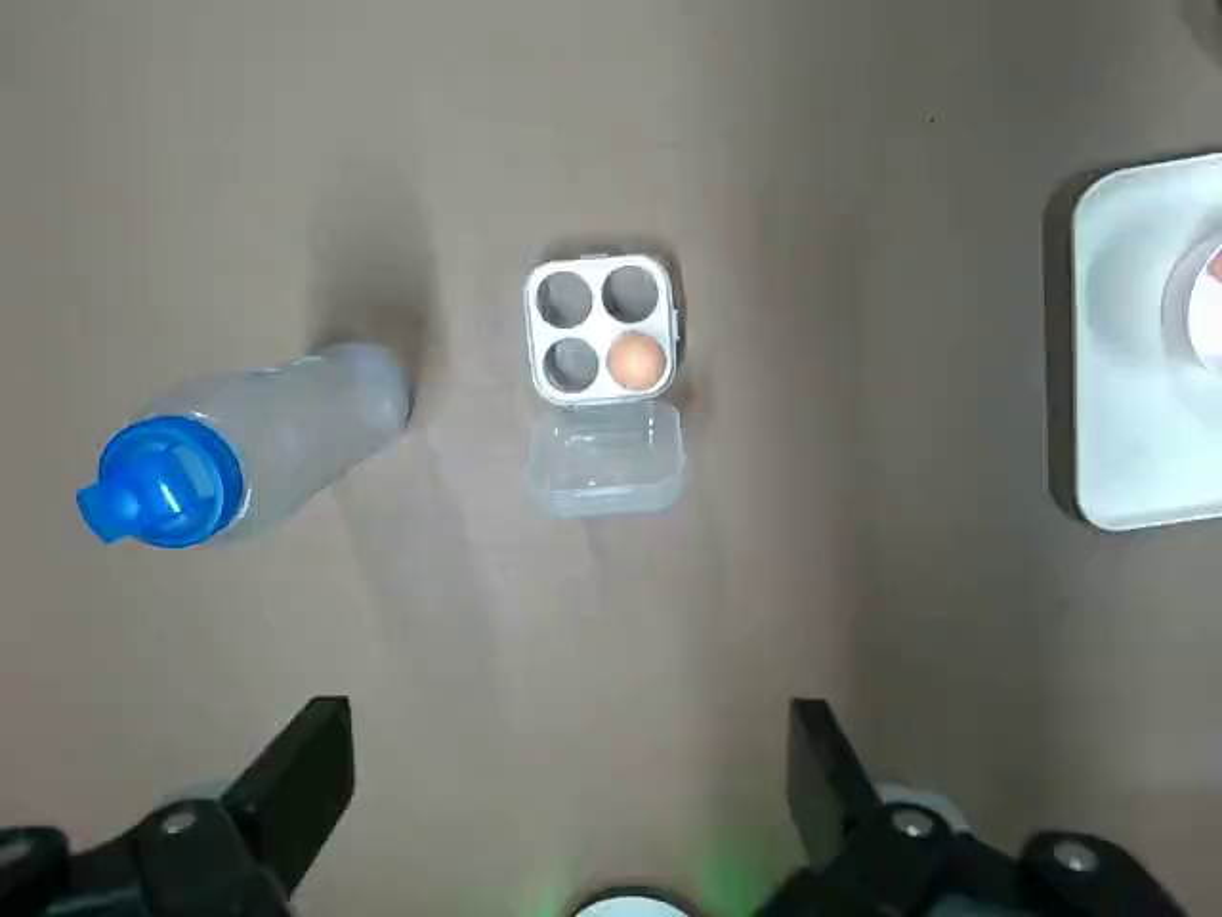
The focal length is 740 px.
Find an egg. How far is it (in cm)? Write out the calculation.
Pixel: (638, 360)
Edge pixels: (618, 341), (654, 384)
Size in the image = √((654 - 618)² + (384 - 341)²) = 56 px
Physical size ≈ 3.8 cm
Distance from the camera = focal length · physical size / size in the image = 740 · 3.8 / 56 = 50.2 cm
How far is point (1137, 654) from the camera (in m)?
0.605
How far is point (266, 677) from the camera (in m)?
0.641
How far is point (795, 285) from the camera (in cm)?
54.1
